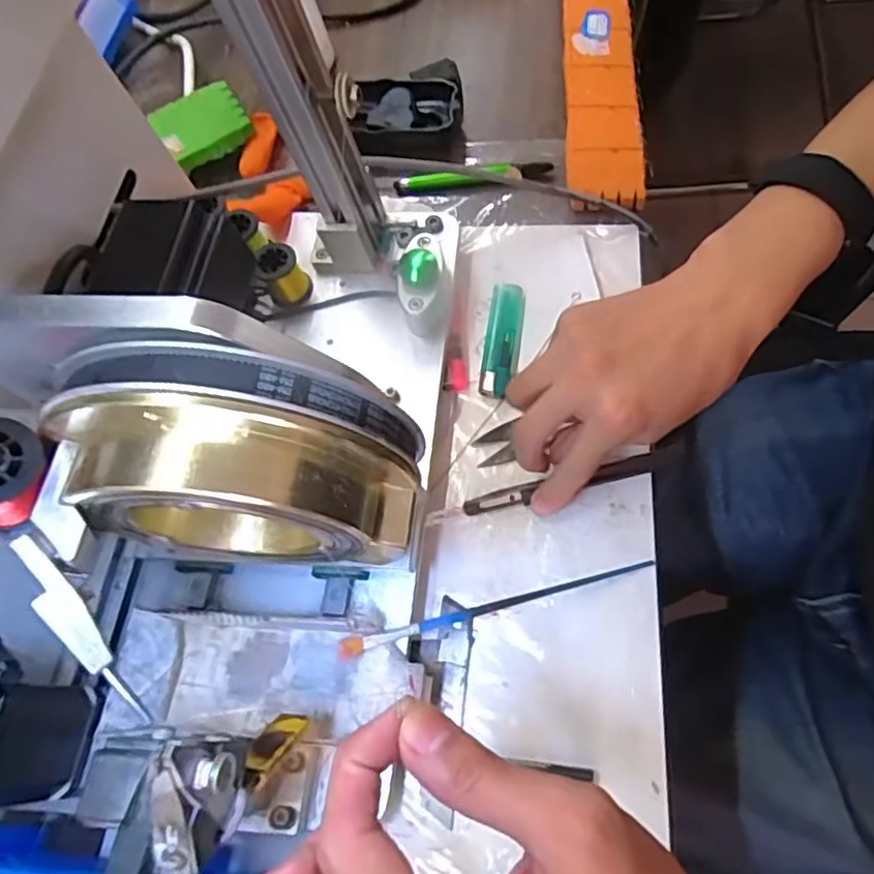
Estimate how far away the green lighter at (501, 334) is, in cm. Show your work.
Edge pixels: (509, 284), (495, 399)
Actual span ≈ 7.4 cm
Span in the image = √((509 - 495)² + (399 - 284)²) = 116 px
Focal length ≈ 660 px
Depth = focal length · actual span / span in the image = 660 · 7.4 / 116 = 42.1 cm
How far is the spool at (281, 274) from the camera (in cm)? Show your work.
Edge pixels: (264, 246), (301, 305)
Actual span ≈ 4.4 cm
Span in the image = √((301 - 264)² + (305 - 246)²) = 70 px
Depth = focal length · actual span / span in the image = 660 · 4.4 / 70 = 41.5 cm
